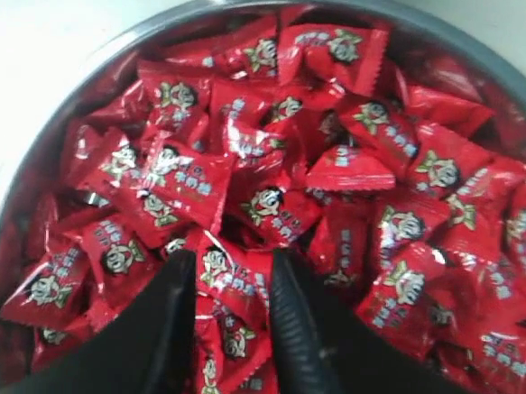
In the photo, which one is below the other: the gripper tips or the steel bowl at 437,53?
The gripper tips.

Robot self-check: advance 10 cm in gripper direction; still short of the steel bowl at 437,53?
No.

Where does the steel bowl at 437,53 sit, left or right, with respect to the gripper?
right

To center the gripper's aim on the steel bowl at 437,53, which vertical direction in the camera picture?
up

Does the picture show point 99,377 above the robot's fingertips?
No.

